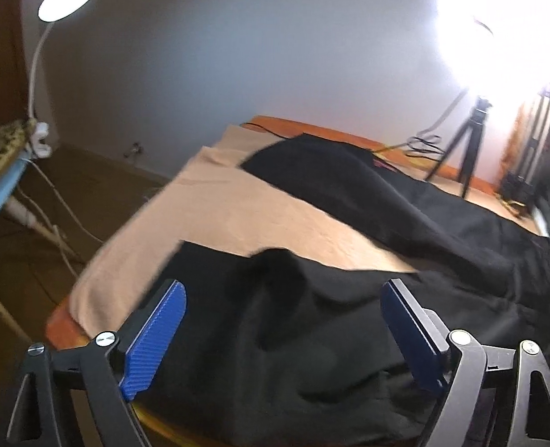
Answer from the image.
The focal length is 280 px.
Taking pixel (95, 263) as the closer one, how much farther is pixel (158, 221)? Answer in cm.
Roughly 6.0 cm
Is pixel (108, 103) in excess of 37 cm from the lens?
Yes
Along the viewing direction, how far away is pixel (142, 201)? Answer in cm.
Roughly 85.9 cm
